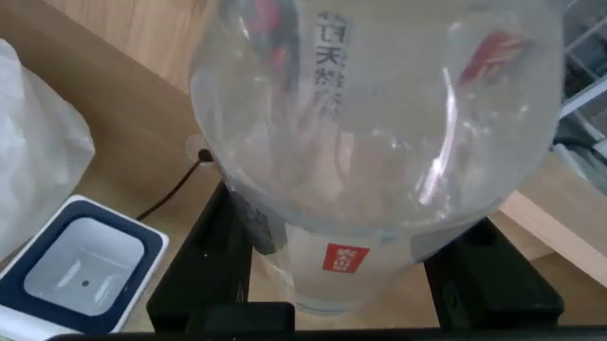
Judging by eye, pixel <188, 218> is 14.9 inches from the camera.
Between pixel <62, 72> and pixel <82, 143>, the one that lies farther from the camera is pixel <62, 72>.
Pixel <137, 203> and pixel <82, 143> are 3.3 inches apart.
Looking through the camera, pixel <13, 108> is about 11.7 inches away.
The distance from the camera to pixel <121, 147> is 15.4 inches.
Pixel <61, 220> appears at a camera distance of 9.8 inches.
The photo places pixel <137, 203> at a depth of 13.9 inches.
